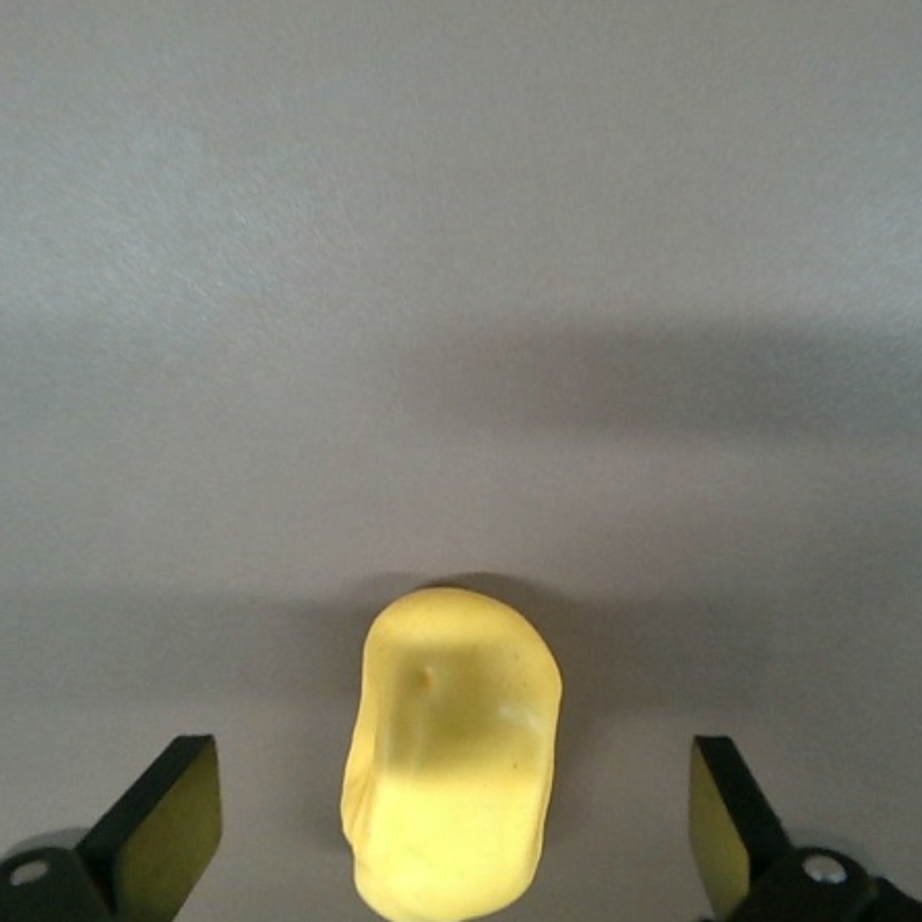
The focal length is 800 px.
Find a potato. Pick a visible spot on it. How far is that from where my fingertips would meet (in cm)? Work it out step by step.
Where the fingertips would meet: pixel (456, 789), depth ≈ 16.4 cm
Potato: pixel (453, 753), depth ≈ 18.5 cm
Forward = object depth - fingertip depth = 18.5 - 16.4 = 2.1 cm
Right of the fingertips ≈ -0.2 cm
Down from the fingertips ≈ -0.1 cm
Distance = sqrt(forward^2 + right^2 + down^2) = sqrt(2.1^2 + (-0.2)^2 + (-0.1)^2) = 2.1 cm
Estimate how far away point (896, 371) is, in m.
0.215
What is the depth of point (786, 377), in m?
0.216
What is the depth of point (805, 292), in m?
0.212
